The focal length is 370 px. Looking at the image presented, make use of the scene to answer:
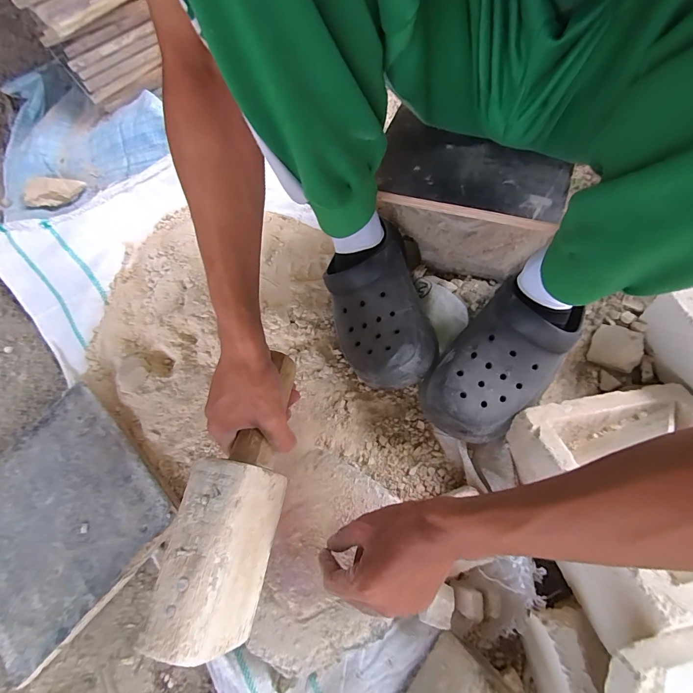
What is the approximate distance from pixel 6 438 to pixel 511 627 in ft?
2.259

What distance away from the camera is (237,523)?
294 millimetres

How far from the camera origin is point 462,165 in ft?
1.532

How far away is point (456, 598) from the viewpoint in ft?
1.271

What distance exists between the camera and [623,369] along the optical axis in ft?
1.554

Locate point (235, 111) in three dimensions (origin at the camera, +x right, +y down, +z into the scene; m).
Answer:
(-0.092, -0.195, 0.311)

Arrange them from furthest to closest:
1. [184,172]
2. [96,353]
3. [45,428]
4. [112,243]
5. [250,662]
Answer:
[112,243], [96,353], [45,428], [250,662], [184,172]

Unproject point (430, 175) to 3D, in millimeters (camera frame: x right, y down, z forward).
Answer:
(105, -213, 465)

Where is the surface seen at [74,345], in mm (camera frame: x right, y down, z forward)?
(-409, -1, 563)

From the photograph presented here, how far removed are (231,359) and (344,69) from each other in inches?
9.24

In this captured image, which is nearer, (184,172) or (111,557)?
(184,172)

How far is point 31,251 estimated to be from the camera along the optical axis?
0.592 meters

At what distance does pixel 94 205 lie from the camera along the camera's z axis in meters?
0.624

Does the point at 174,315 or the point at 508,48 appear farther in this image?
the point at 174,315

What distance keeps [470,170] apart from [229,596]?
0.507 m

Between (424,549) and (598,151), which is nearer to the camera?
(598,151)

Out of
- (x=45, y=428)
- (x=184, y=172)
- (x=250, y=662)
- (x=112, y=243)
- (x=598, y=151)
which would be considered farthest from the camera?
(x=112, y=243)

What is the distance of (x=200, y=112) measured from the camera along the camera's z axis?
29.3 centimetres

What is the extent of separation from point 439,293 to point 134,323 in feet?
1.427

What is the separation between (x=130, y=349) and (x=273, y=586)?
37.6 centimetres

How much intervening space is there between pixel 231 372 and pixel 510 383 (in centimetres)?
29.8

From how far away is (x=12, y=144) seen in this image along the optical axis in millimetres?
737

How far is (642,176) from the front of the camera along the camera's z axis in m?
0.192
